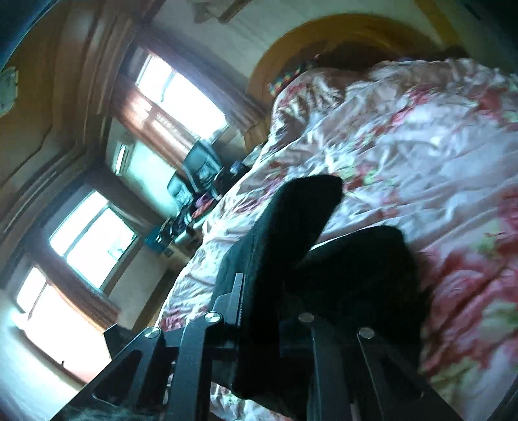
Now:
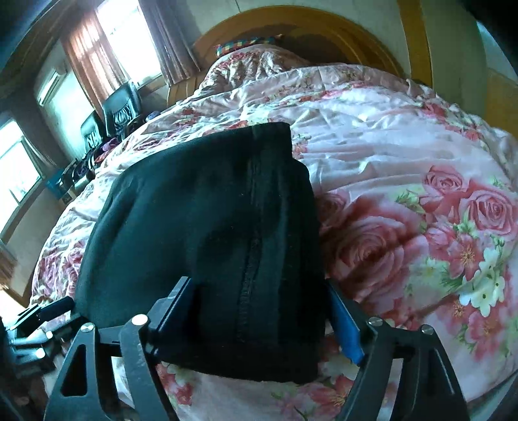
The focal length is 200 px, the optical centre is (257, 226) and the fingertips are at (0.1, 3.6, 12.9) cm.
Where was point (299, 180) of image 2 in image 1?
[395, 249]
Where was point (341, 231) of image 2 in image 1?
[437, 288]
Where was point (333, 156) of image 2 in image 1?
[424, 205]
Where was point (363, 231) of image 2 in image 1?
[453, 286]
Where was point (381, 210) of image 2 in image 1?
[467, 263]
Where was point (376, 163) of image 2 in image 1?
[460, 206]
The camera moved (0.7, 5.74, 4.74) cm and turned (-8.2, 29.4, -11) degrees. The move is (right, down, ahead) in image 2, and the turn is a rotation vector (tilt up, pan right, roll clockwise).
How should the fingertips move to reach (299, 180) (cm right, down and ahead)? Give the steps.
Match in image 1: (395, 249)
Lens distortion: too large to triangulate
Estimated depth: about 14.7 cm
Right of the camera: about 3.2 cm
Down from the camera: about -3.5 cm
From the fingertips = (right, down, depth) - fingertips = (3.2, -3.5, 14.7) - (0.1, 3.6, 12.9) = (3.1, -7.1, 1.8) cm
Between the fingers? no
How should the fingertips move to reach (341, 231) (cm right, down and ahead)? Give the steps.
Match in image 1: (437, 288)
Lens distortion: too large to triangulate
Estimated depth: about 15.7 cm
Right of the camera: about 7.1 cm
Down from the camera: about 0.4 cm
From the fingertips = (right, down, depth) - fingertips = (7.1, 0.4, 15.7) - (0.1, 3.6, 12.9) = (7.0, -3.2, 2.8) cm
Between the fingers? no
